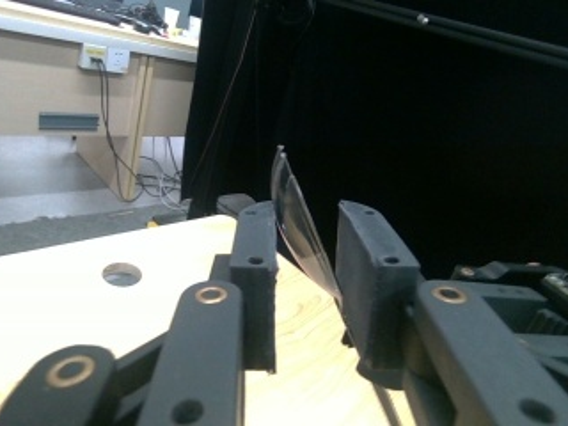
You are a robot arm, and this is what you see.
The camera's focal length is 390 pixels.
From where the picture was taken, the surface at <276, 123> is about 1.575 m away.
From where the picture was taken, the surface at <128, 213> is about 1.644 m away.
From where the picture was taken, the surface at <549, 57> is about 0.926 m away.
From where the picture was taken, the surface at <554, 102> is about 0.948 m away.
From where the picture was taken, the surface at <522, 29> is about 0.964 m away.
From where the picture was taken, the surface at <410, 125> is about 1.187 m away.
